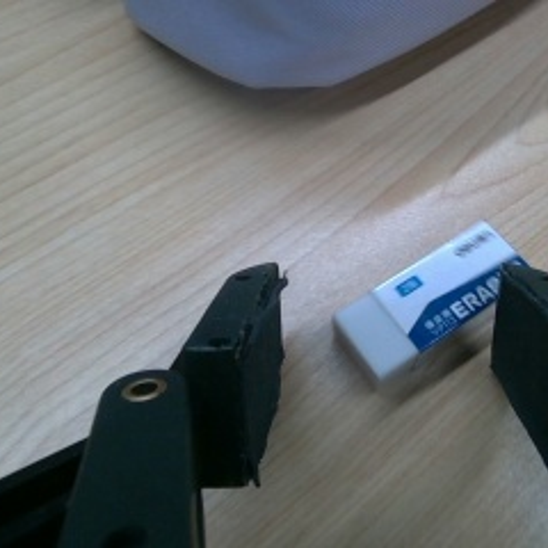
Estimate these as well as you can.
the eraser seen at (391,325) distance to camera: 0.102 m
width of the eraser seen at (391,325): 0.016 m
